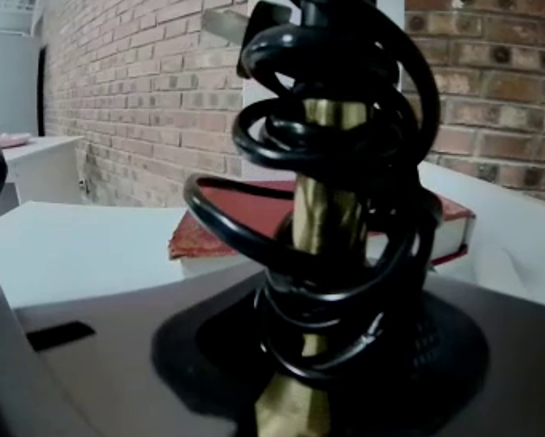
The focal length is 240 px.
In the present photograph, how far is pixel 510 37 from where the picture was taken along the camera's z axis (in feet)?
0.71

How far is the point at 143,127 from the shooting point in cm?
84.4

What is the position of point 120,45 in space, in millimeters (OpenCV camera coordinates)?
(-681, -649, 796)

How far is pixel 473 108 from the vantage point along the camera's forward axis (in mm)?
314

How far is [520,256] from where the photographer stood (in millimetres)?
146

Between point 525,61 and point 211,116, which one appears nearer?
point 525,61

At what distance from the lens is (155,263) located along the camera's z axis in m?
0.24

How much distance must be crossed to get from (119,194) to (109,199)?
14.3 centimetres

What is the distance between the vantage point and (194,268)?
17.5 cm

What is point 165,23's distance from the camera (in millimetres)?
625

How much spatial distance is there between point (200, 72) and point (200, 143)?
205mm

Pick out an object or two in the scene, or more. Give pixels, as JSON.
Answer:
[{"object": "brass stem", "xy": [314, 204]}]

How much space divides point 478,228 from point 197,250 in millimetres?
252

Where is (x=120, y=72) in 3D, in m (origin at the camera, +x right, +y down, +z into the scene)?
(-0.665, -0.541, 0.839)

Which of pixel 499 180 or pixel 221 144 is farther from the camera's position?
pixel 221 144

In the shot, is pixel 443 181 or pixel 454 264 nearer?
pixel 454 264

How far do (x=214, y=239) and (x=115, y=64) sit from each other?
1.12m

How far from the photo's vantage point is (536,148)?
27.6 centimetres
